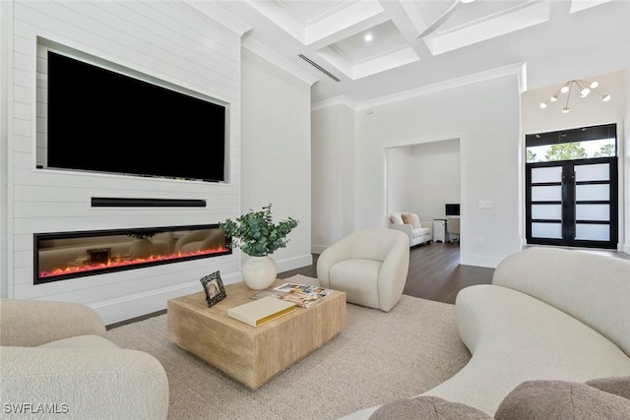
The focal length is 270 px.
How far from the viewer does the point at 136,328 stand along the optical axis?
2.24 metres

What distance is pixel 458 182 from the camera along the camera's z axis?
828cm

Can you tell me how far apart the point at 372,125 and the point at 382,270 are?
4151 millimetres

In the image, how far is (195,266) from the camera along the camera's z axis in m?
3.03

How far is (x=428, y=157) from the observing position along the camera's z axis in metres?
8.90

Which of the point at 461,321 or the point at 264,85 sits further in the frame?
the point at 264,85

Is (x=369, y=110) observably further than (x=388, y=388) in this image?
Yes

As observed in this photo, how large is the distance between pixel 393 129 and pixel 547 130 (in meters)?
4.58

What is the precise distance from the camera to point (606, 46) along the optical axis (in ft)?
12.4

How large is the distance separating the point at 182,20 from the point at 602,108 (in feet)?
28.6

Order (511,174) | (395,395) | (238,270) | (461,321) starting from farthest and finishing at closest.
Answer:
(511,174), (238,270), (461,321), (395,395)

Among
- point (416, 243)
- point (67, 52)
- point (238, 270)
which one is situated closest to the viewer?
point (67, 52)

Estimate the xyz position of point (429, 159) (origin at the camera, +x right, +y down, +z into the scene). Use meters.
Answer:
(3.72, -1.63, 8.88)

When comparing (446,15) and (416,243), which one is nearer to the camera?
(446,15)

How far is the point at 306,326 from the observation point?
1.70 m

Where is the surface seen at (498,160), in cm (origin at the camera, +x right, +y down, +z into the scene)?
(297, -80, 443)

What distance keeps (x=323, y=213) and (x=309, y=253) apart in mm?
1255

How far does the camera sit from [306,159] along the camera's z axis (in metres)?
4.67

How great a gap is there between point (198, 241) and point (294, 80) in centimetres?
299

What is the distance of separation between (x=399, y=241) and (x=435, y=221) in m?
5.74

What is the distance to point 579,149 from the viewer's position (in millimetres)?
6711

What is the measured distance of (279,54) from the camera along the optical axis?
4.04m

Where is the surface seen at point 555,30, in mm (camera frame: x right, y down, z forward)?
(3060, -2278, 3482)
